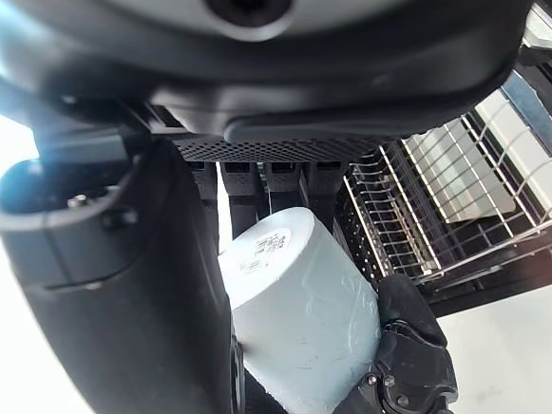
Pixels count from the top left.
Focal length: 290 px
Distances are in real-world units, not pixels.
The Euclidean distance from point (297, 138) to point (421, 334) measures 112 mm.
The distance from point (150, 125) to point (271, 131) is 25 mm.
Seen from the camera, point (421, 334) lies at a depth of 128 mm.
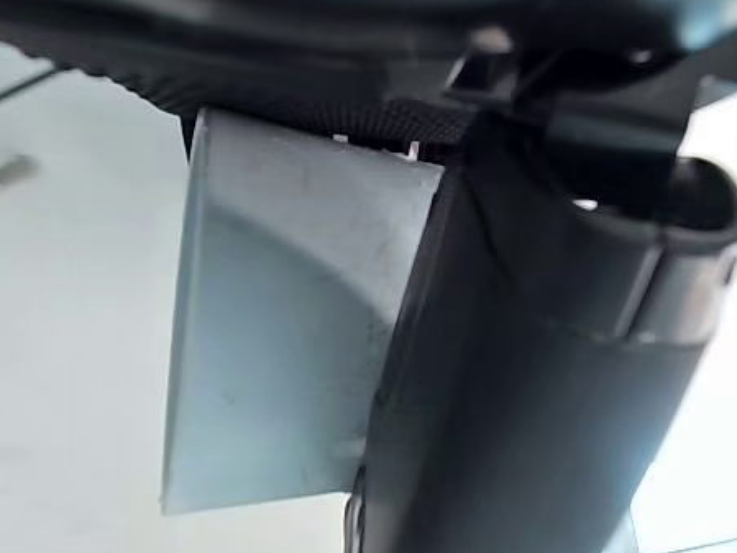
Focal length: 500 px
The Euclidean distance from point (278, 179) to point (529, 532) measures 73 mm.
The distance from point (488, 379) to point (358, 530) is 51 mm.
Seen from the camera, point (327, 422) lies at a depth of 103 mm.
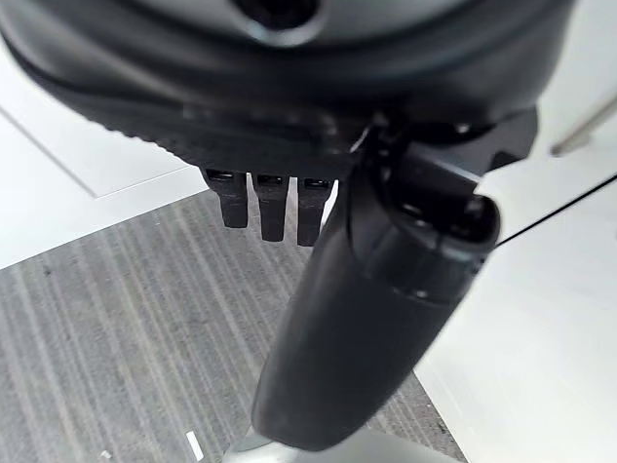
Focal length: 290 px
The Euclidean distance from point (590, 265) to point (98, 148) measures 652 mm.
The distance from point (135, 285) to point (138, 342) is 110 mm.
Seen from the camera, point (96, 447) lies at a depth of 494 mm.
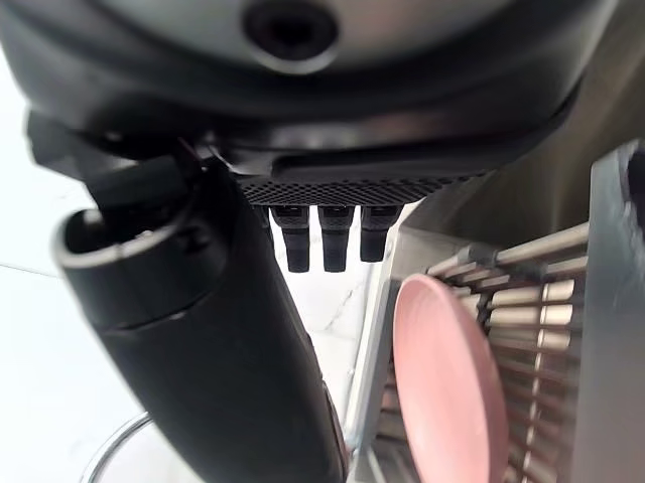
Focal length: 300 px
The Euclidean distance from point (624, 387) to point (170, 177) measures 119 mm.
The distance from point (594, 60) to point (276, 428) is 237 mm.
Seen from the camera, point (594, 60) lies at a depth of 164 mm.
